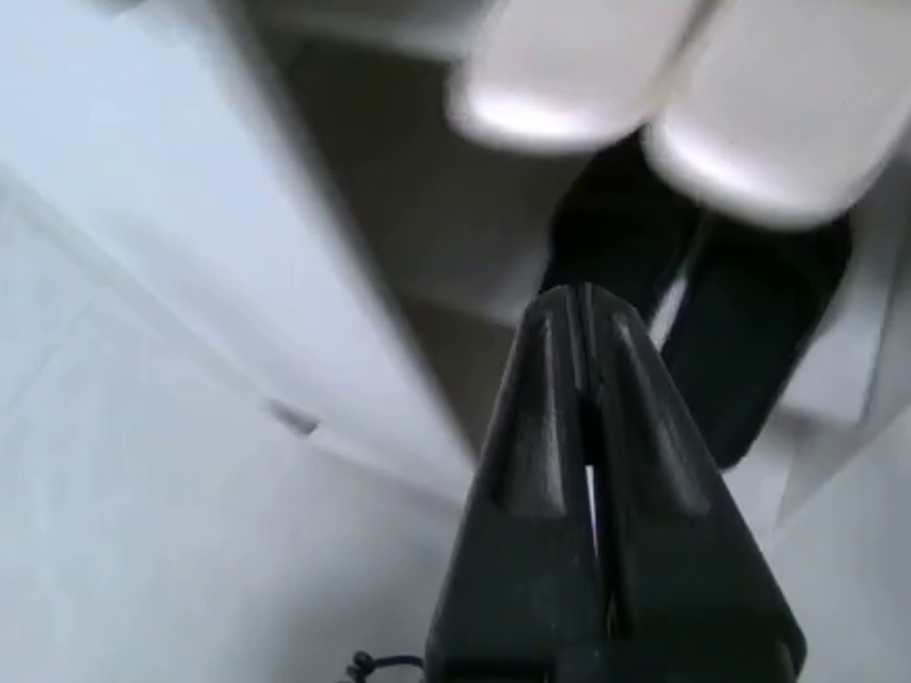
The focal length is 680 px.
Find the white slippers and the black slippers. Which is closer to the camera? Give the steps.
White slippers: pixel (702, 79), depth ≈ 28.6 cm
Black slippers: pixel (741, 331), depth ≈ 47.5 cm
Compare the depths: 28.6 < 47.5
Answer: white slippers
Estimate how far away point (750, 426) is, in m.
0.46
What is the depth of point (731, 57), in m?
0.29
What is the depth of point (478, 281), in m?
0.56
